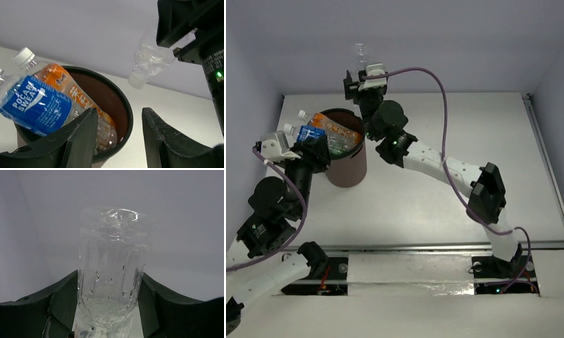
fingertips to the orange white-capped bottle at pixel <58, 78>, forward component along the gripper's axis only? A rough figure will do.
about 5 inches
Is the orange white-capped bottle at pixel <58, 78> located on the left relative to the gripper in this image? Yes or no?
yes
